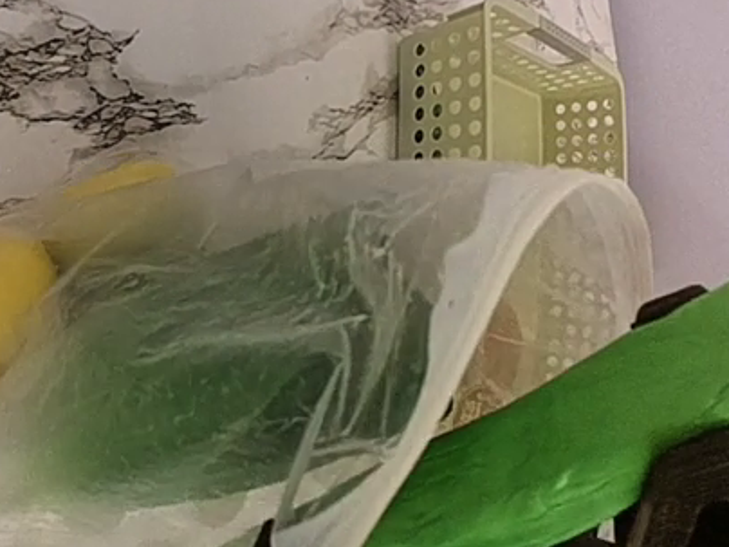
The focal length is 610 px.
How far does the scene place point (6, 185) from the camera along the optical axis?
0.777ft

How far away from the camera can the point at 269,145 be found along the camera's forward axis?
0.334m

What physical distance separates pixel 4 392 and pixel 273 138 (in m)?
0.207

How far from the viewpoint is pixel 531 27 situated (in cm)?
37.8

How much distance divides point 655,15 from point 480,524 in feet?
2.425

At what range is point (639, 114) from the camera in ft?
2.251

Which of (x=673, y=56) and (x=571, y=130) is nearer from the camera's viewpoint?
(x=571, y=130)

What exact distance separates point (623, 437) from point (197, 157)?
260 mm

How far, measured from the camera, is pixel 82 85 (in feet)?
0.845

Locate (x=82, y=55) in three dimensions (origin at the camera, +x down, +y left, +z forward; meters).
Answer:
(-0.104, 0.134, 0.256)

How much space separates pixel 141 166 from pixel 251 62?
0.314 ft

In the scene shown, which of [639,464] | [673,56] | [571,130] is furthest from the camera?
[673,56]

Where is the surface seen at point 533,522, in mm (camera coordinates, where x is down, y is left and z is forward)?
(44, -31, 101)

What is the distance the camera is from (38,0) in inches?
9.35

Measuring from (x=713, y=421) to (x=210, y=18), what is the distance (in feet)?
0.995

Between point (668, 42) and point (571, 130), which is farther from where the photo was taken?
point (668, 42)

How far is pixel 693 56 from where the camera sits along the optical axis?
62.8 centimetres

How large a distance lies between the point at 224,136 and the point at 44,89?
0.101m

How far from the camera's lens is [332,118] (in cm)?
36.6

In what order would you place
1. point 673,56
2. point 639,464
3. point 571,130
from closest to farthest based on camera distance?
1. point 639,464
2. point 571,130
3. point 673,56

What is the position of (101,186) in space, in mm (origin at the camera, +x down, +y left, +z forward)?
(-38, 118, 255)

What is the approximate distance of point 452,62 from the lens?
0.365 meters

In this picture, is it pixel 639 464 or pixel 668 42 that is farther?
pixel 668 42
